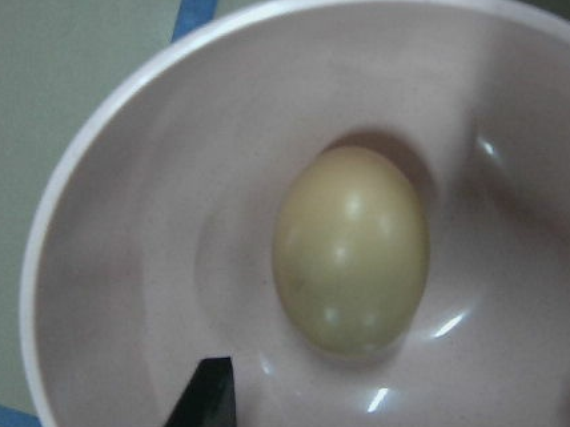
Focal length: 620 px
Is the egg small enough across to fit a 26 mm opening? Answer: nope
